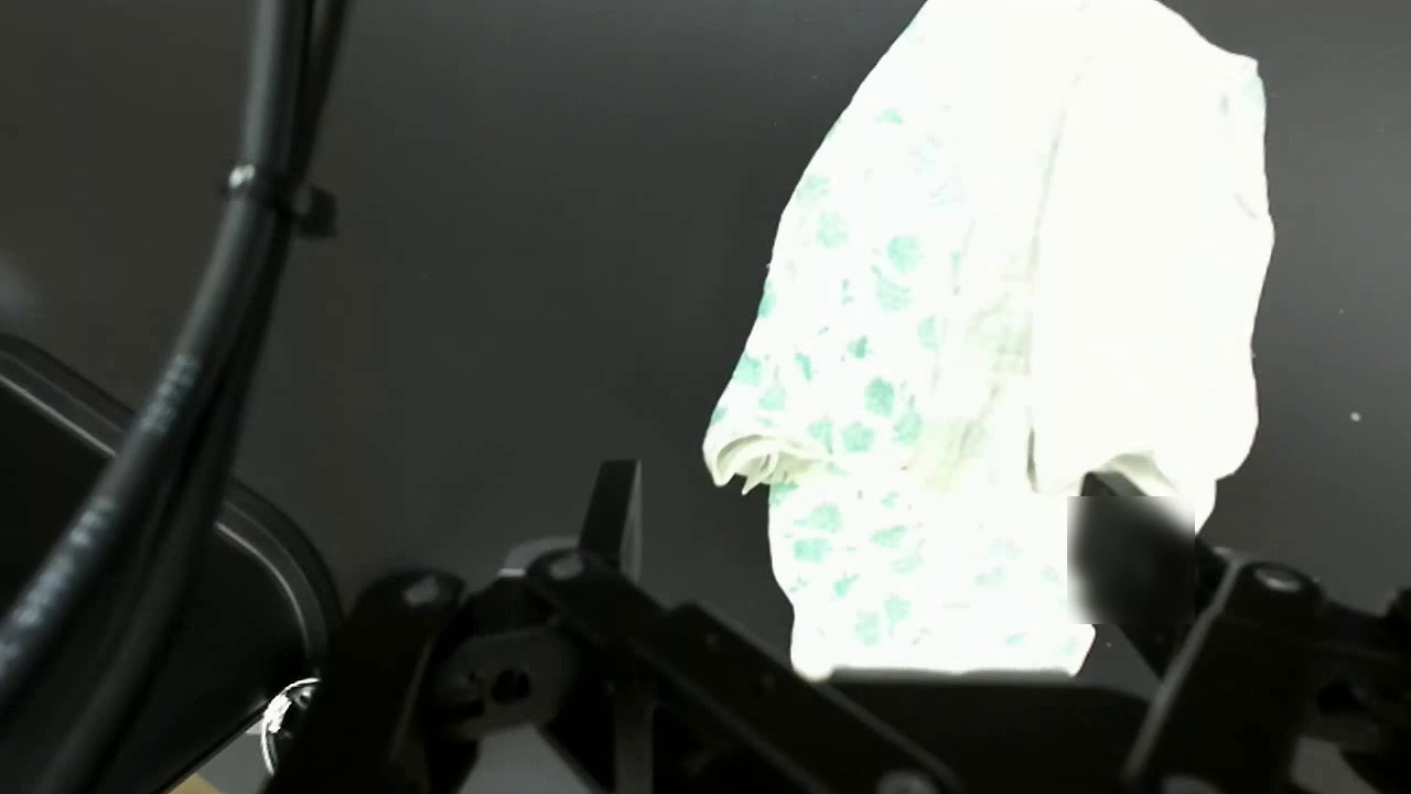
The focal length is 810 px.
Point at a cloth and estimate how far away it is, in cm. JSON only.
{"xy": [997, 345], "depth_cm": 28.9}
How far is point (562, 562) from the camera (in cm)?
11.5
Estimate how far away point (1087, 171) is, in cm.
26.7
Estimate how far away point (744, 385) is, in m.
0.311
